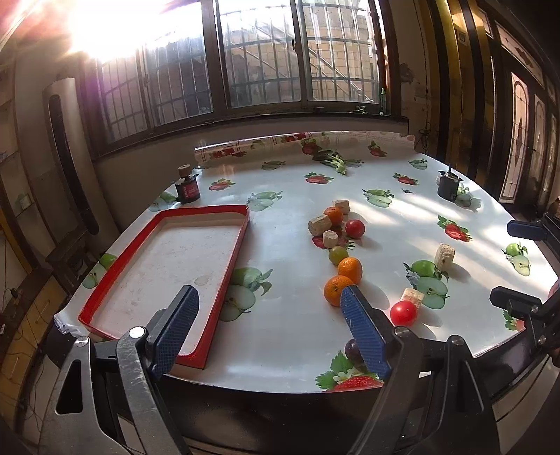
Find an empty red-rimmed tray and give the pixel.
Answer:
(231, 252)

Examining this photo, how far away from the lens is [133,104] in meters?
1.478

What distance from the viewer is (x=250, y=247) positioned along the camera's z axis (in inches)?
13.68

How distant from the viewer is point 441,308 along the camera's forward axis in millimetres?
196

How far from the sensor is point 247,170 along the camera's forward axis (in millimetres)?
679

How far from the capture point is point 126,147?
1509 mm

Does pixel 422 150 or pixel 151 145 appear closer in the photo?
pixel 422 150

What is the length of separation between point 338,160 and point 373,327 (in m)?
0.604

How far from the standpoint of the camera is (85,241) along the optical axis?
116.1 centimetres

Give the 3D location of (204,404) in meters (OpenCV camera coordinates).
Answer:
(-0.059, 0.159, 0.142)

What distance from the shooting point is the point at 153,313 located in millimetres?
242

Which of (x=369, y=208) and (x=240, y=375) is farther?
(x=369, y=208)

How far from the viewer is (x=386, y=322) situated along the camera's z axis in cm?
7.5

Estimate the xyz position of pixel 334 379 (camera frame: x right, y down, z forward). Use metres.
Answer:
(0.060, 0.138, 0.157)

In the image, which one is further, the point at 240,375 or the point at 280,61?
the point at 280,61

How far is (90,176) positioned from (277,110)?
5.645 feet

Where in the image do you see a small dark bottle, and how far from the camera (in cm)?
(187, 185), 50.4 cm

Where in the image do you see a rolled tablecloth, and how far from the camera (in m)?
[301, 141], 0.742 m

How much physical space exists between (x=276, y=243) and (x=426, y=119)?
167.6 centimetres
